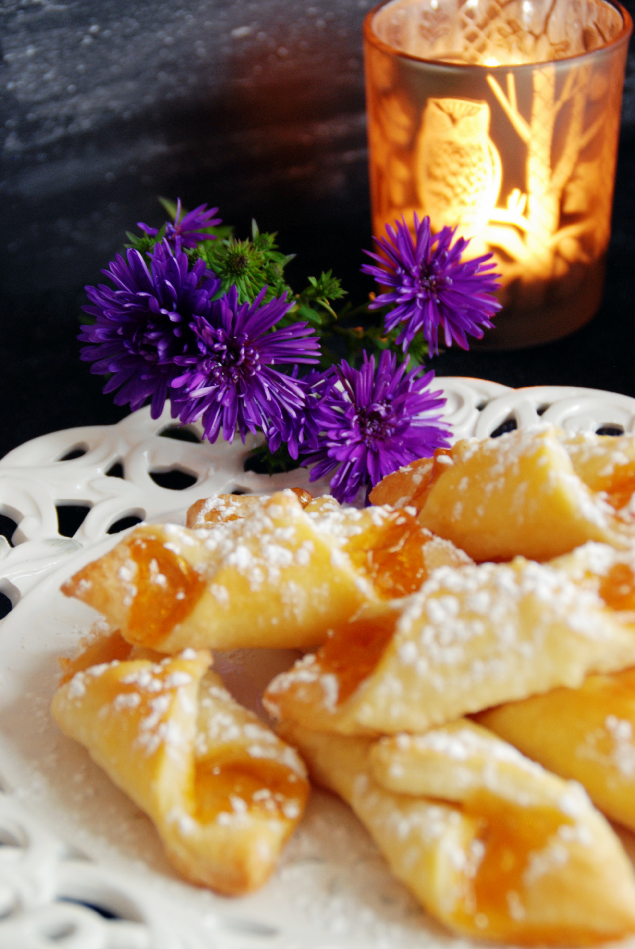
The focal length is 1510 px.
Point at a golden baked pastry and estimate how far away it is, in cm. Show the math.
Location: (258, 574)
Opposite edges: (67, 594), (460, 551)
Span in the image = √((460 − 67)² + (594 − 551)²) = 395 px
Actual span ≈ 7.8 cm
Distance from the camera = focal length × actual span / span in the image = 1510 × 7.8 / 395 = 29.8 cm
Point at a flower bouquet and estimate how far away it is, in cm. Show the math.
Location: (287, 342)
Opposite edges: (88, 322), (467, 347)
Span in the image = √((467 − 88)² + (347 − 322)²) = 380 px
Actual span ≈ 9.0 cm
Distance from the camera = focal length × actual span / span in the image = 1510 × 9.0 / 380 = 35.8 cm
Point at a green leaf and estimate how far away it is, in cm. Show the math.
Location: (271, 460)
Opposite edges: (247, 460), (299, 462)
Span in the image = √((299 − 247)² + (462 − 460)²) = 52 px
Actual span ≈ 1.3 cm
Distance from the camera = focal length × actual span / span in the image = 1510 × 1.3 / 52 = 37.8 cm
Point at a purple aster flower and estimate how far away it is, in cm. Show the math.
Location: (145, 323)
Opposite edges: (117, 402), (177, 241)
Span in the image = √((177 − 117)² + (402 − 241)²) = 172 px
Actual span ≈ 4.0 cm
Distance from the camera = focal length × actual span / span in the image = 1510 × 4.0 / 172 = 35.1 cm
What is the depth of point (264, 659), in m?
0.316
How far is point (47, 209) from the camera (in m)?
0.489
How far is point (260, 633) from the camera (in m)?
0.294
